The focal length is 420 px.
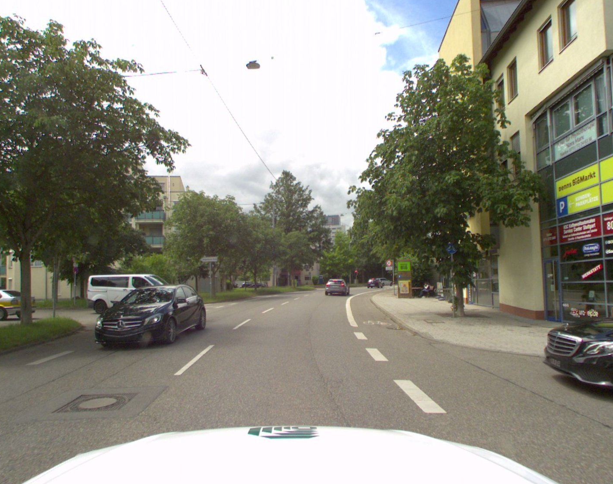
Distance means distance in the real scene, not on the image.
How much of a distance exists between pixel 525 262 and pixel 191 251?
2467 cm

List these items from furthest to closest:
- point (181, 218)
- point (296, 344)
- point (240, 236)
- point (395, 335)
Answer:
1. point (240, 236)
2. point (181, 218)
3. point (395, 335)
4. point (296, 344)

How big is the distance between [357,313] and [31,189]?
13924 millimetres

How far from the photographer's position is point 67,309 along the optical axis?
2440 centimetres

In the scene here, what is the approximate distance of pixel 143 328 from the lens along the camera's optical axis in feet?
30.6

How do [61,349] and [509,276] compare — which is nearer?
[61,349]

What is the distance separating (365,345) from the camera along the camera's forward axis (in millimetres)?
9745

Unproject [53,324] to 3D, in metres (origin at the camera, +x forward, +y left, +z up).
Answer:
(14.08, 8.99, -2.89)

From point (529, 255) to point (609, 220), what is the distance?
13.5 feet

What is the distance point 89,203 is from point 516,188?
583 inches

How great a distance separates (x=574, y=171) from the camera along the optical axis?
14378 mm

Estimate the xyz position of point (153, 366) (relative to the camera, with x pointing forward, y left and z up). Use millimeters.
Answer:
(7282, 2781, -2215)

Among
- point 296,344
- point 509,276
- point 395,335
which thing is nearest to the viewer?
point 296,344

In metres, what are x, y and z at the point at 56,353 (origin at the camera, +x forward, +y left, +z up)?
(9.51, 6.01, -2.63)

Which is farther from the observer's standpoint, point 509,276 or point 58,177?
point 509,276

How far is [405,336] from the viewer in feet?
39.0

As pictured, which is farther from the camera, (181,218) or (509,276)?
(181,218)

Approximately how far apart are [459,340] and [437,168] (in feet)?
25.7

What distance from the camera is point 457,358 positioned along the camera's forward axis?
27.4ft

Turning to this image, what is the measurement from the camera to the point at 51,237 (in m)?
15.0

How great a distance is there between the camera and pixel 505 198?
15.6 metres

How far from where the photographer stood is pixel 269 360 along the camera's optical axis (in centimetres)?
767

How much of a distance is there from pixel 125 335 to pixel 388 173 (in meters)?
11.2
